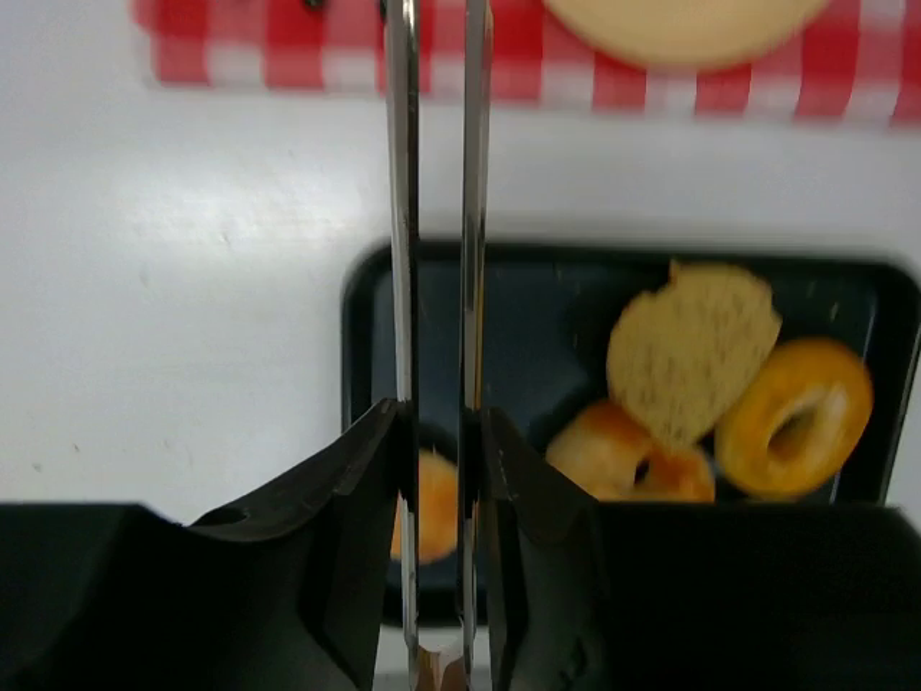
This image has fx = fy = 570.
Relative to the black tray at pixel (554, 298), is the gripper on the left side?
yep
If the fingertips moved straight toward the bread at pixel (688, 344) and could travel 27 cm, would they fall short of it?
nope
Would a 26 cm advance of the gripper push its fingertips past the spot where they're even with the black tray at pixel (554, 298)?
yep
